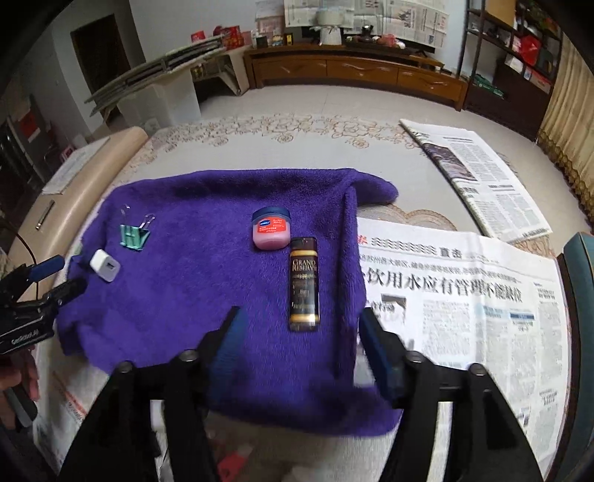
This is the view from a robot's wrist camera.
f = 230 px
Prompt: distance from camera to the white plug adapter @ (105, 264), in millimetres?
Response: 184 millimetres.

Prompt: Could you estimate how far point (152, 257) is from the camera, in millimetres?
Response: 208 millimetres.

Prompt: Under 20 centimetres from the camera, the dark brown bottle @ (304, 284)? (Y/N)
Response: Y.

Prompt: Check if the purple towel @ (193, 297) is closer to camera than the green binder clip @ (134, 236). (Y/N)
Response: Y.

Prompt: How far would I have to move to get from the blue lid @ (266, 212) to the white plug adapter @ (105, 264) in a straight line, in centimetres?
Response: 19.3 centimetres.

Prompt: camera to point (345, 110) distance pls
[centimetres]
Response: 119.9 centimetres.

